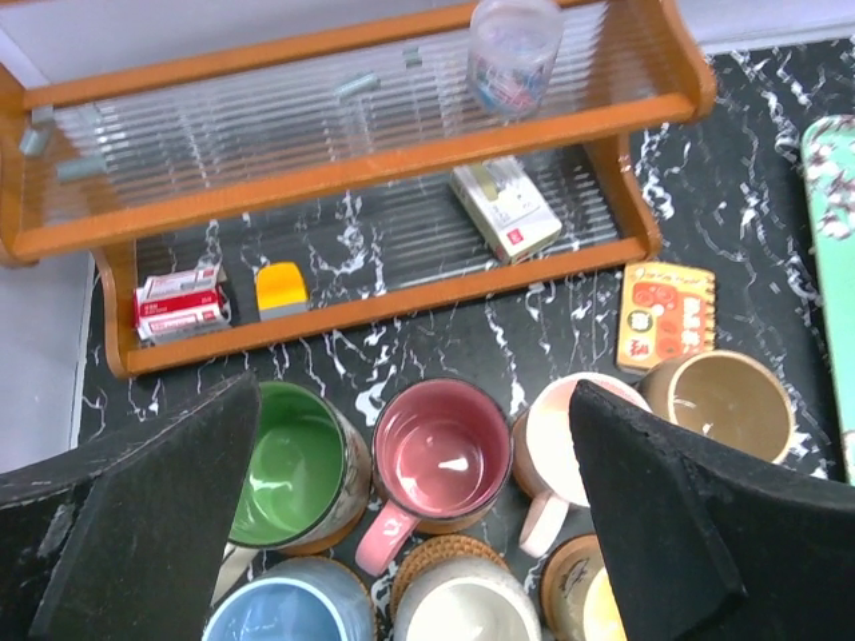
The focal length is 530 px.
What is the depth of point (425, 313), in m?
0.48
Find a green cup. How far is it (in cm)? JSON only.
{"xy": [287, 461], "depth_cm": 42.2}
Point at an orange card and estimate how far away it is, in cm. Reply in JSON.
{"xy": [664, 315], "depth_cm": 46.4}
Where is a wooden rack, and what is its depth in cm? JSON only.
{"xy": [360, 160], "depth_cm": 35.5}
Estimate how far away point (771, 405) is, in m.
0.36
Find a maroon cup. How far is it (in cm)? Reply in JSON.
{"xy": [441, 456], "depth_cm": 42.2}
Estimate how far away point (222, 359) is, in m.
0.47
